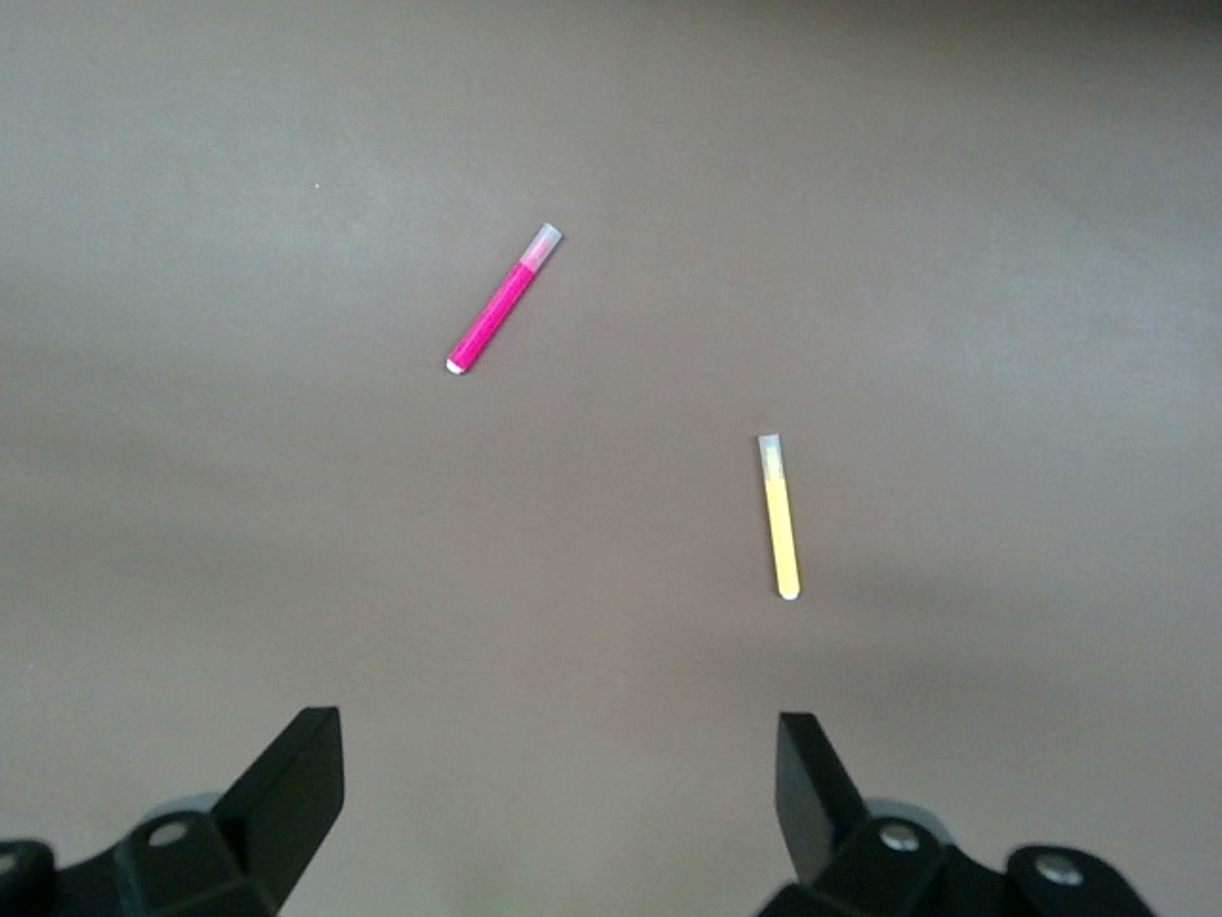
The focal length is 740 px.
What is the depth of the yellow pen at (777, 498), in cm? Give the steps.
Real span ≈ 13.3 cm
Edges: (769, 434), (790, 599)
Apparent span = √((790 − 769)² + (599 − 434)²) = 166 px
Distance = focal length × real span / apparent span = 740 × 13.3 / 166 = 59.3 cm
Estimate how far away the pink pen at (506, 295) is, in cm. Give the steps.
Real span ≈ 13.3 cm
Edges: (451, 372), (554, 229)
Apparent span = √((554 − 451)² + (372 − 229)²) = 176 px
Distance = focal length × real span / apparent span = 740 × 13.3 / 176 = 55.9 cm
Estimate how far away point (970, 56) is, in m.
0.531
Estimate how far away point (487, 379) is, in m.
0.574
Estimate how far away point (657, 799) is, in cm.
62.3
